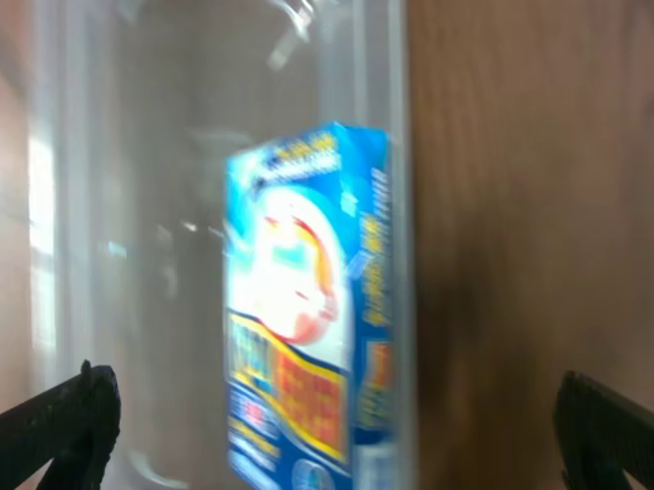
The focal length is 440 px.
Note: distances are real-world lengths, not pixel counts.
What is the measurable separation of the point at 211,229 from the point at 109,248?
5.4cm

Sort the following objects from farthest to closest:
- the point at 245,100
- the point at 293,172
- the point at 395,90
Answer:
1. the point at 395,90
2. the point at 245,100
3. the point at 293,172

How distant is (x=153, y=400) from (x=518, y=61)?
1.076 ft

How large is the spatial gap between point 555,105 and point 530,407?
22.6 centimetres

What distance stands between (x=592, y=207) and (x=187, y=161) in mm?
298

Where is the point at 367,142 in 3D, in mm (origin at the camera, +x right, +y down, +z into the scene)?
(16, -40, 172)

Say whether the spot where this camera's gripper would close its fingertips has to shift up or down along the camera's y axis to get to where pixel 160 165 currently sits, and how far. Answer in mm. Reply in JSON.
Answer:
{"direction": "up", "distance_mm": 78}

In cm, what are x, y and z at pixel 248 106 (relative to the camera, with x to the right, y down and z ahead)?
(-4.5, -8.0, 25.7)

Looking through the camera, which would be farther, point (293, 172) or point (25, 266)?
point (25, 266)

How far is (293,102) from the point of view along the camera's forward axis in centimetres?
26.5

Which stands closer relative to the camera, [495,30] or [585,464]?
[585,464]

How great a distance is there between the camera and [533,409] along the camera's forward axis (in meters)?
0.32

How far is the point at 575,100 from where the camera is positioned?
0.33m

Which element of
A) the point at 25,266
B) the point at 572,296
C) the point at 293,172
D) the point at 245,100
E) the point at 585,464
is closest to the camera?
the point at 585,464

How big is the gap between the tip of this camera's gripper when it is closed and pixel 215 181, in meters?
0.18

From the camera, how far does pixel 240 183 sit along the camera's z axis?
22.1 cm

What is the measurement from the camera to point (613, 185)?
0.34 meters

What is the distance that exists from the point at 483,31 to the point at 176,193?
23.5cm

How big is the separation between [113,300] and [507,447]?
0.929 feet

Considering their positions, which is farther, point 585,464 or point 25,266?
point 25,266

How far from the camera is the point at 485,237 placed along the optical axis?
0.31 m

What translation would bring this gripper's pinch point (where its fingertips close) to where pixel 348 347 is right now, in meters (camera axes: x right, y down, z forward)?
(0.006, 0.004, 0.072)

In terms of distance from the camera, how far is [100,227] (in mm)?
236

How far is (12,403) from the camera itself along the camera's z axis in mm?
226

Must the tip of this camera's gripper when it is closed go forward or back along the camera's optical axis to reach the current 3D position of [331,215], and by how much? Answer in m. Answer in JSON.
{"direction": "forward", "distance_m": 0.079}

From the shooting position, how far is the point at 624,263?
34.8cm

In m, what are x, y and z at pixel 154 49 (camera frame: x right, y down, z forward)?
(-0.094, -0.107, 0.242)
